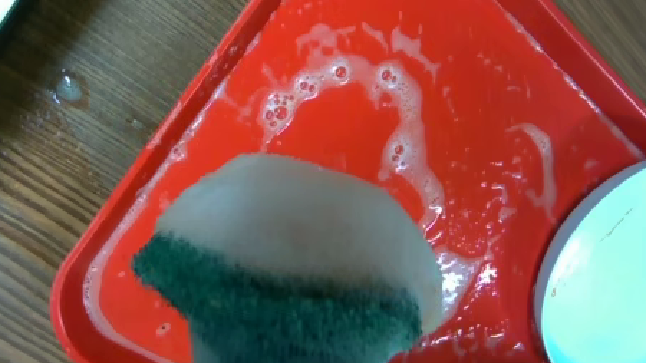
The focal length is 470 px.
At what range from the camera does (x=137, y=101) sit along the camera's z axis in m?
0.22

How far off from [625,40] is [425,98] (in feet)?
0.46

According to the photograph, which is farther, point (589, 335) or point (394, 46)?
point (589, 335)

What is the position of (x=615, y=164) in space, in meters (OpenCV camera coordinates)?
(0.188, -0.011, 0.309)

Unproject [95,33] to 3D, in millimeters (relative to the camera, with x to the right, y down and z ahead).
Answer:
(-105, -68, 206)

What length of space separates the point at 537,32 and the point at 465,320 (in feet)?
0.60

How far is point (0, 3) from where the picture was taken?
187mm

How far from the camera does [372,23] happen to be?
0.786 feet

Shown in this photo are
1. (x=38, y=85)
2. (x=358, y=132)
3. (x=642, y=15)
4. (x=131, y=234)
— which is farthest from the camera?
(x=642, y=15)

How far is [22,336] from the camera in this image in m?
0.23

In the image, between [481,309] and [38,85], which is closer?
[38,85]

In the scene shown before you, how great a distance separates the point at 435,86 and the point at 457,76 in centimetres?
1.4

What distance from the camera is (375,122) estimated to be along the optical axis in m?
0.26

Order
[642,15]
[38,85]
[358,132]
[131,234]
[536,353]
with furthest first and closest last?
[536,353], [642,15], [358,132], [131,234], [38,85]

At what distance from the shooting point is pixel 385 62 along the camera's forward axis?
0.811 feet

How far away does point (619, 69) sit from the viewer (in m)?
0.30

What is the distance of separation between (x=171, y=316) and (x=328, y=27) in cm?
17.3

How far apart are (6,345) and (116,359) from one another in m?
0.06

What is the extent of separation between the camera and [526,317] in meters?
0.32

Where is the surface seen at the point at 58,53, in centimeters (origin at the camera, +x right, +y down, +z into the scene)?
(-12.2, -5.9, 20.4)

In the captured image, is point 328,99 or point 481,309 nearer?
point 328,99

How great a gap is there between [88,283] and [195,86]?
0.11 meters

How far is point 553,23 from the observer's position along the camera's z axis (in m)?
0.26
